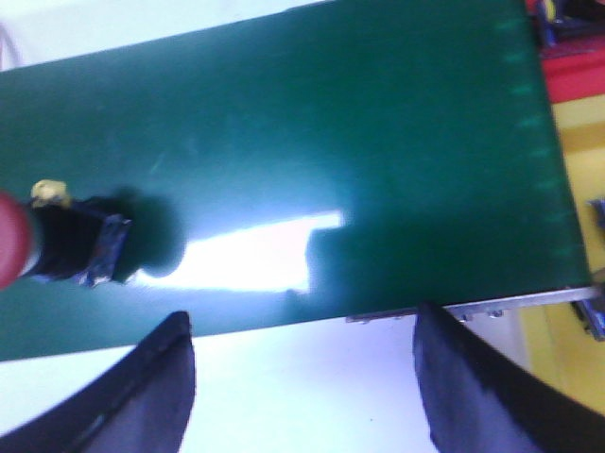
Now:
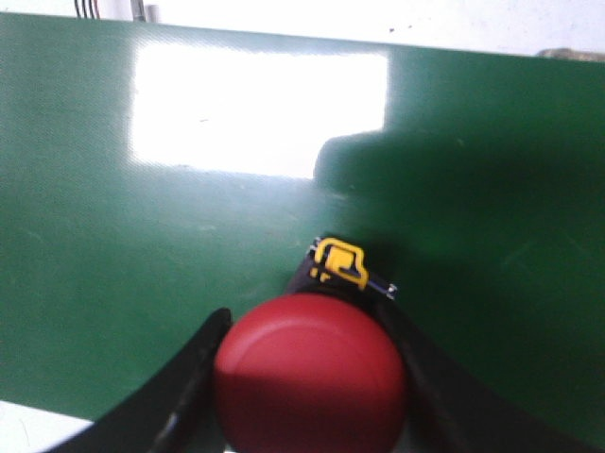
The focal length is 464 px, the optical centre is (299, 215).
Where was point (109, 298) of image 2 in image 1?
hidden
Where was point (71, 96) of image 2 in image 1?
out of view
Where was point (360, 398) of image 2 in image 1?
on the gripper
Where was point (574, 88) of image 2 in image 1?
[313, 20]
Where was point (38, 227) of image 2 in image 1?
out of view
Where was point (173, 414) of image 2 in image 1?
on the gripper
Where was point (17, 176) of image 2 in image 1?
out of view
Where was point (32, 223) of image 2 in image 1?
out of view
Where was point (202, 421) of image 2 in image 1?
on the gripper
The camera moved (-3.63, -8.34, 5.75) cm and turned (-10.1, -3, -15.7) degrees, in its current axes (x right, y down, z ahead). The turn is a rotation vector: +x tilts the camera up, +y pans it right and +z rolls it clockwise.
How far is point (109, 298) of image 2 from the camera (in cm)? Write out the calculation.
Same point in image 1: hidden, so can't triangulate
Estimated depth: about 17.4 cm
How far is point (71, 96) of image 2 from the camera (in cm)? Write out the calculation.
Same point in image 1: out of view, so can't triangulate
Estimated depth: about 16.9 cm
